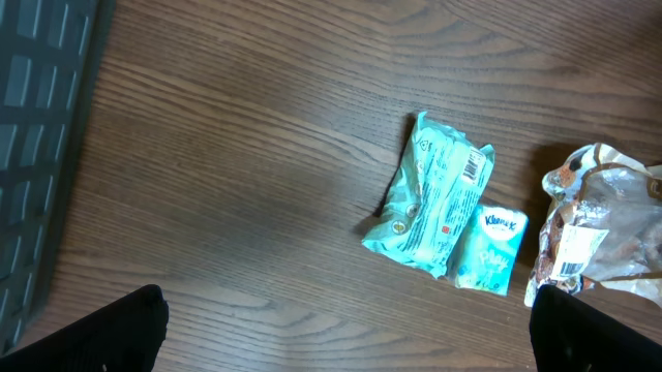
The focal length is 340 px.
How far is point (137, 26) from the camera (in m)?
0.26
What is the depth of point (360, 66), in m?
0.28
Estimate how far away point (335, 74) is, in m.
0.28
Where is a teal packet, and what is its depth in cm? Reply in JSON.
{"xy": [445, 171], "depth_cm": 27.2}
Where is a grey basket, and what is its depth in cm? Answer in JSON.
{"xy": [52, 35], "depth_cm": 18.7}
